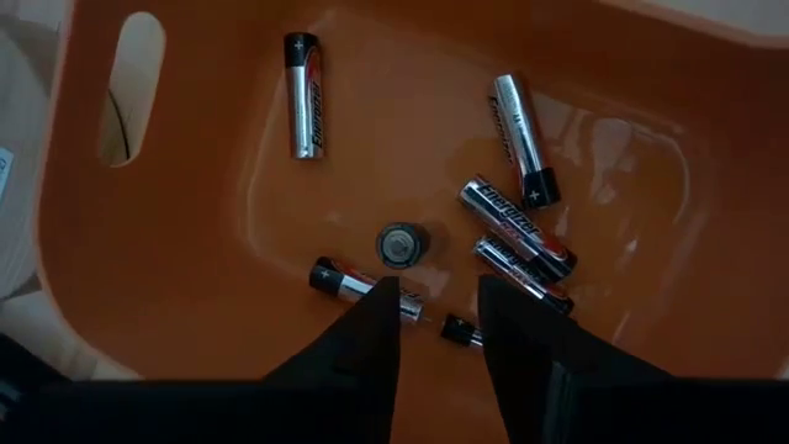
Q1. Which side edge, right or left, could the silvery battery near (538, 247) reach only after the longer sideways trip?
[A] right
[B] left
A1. B

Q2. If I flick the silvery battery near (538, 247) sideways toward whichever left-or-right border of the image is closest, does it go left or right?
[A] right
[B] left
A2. A

